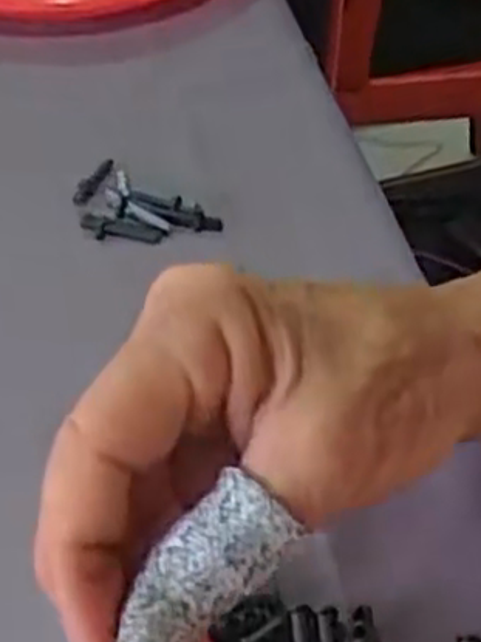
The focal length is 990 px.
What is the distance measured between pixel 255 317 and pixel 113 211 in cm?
24.3

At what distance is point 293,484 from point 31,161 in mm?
307

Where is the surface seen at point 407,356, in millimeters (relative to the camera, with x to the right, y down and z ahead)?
(37, 8, 219)

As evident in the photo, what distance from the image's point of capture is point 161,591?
0.199 meters

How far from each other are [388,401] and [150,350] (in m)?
0.053

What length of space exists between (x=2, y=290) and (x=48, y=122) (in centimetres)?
10.0

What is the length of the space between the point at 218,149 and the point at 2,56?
14.4cm

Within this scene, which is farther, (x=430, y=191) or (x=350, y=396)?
(x=430, y=191)

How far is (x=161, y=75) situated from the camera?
521mm

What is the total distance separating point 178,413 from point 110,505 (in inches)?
0.94

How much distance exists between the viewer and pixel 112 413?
203 millimetres

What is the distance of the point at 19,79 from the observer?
52.3 cm

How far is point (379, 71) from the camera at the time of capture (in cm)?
85.4

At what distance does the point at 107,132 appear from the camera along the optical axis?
1.575 feet

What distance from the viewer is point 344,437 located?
0.681 feet

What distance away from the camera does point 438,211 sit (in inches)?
26.99

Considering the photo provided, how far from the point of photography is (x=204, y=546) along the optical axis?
7.82 inches

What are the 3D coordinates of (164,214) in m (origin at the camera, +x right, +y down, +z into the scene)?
(-0.033, -0.046, 0.447)

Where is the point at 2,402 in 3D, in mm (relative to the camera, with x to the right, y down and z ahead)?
(-90, 31, 375)
